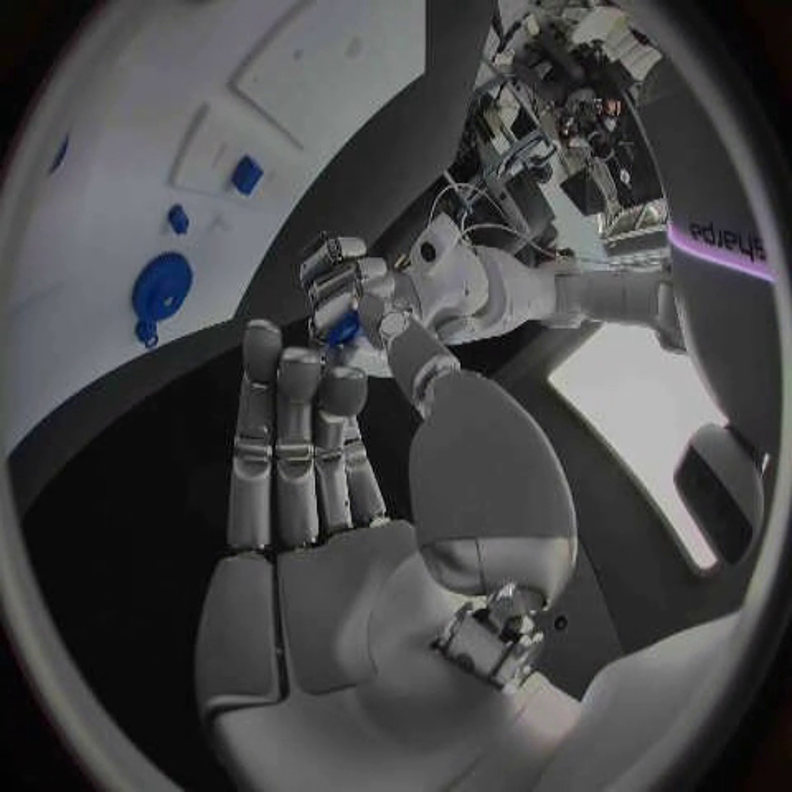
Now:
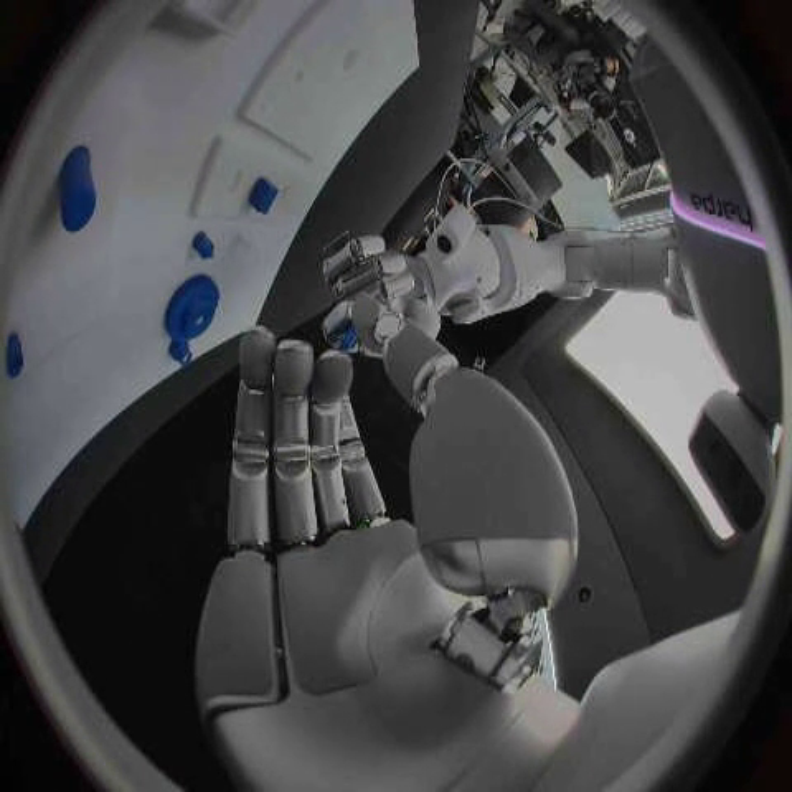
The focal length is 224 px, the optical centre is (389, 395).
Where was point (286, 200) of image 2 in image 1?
[271, 186]
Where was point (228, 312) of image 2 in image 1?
[201, 298]
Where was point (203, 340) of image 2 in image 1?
[172, 325]
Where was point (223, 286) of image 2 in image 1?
[197, 268]
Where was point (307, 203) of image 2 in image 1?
[295, 196]
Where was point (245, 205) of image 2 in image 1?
[226, 183]
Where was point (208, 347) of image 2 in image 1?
[177, 333]
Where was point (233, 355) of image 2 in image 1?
[205, 346]
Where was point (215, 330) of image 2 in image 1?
[185, 316]
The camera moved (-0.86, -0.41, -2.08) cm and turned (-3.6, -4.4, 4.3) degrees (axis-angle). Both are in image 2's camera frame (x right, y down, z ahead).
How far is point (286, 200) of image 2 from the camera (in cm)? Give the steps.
Match in image 1: (271, 186)
Lens distortion: too large to triangulate
Depth by eye ≈ 19.7 cm
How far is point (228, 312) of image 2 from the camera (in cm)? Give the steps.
Match in image 1: (201, 298)
Lens distortion: too large to triangulate
Depth by eye ≈ 23.7 cm
